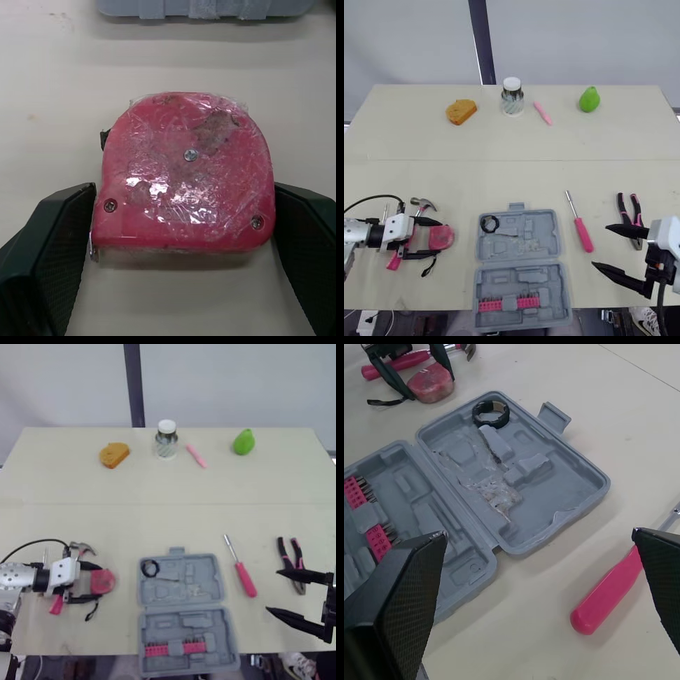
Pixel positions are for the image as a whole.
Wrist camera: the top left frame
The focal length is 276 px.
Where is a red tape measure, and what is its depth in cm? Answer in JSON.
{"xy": [185, 183], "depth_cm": 8.5}
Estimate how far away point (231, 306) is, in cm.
8.2
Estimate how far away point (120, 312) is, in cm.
8.3
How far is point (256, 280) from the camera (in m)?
0.085
